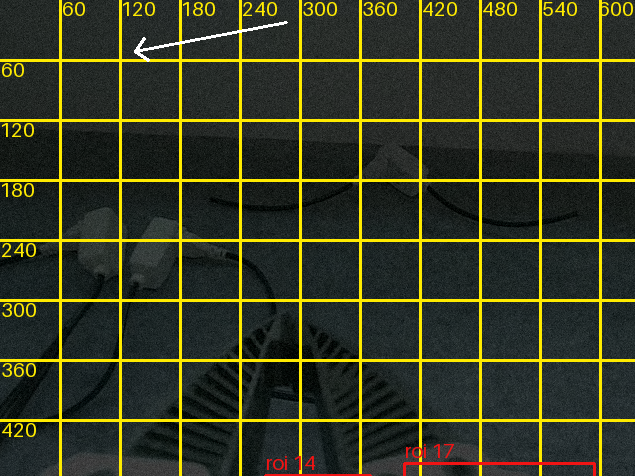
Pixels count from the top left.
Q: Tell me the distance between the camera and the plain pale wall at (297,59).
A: Roughly 39.1 centimeters.
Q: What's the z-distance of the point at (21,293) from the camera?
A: Roughly 32.0 centimeters.
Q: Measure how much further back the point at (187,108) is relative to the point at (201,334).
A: Roughly 12.5 centimeters.
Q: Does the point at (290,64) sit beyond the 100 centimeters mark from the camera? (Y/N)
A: N.
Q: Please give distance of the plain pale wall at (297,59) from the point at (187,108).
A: Roughly 11.8 centimeters.
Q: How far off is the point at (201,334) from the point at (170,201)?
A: Roughly 13.7 centimeters.
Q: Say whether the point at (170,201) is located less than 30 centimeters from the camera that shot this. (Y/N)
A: N.
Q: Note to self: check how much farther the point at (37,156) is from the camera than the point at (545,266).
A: Roughly 6.8 centimeters.
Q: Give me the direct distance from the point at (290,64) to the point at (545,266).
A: Roughly 27.1 centimeters.
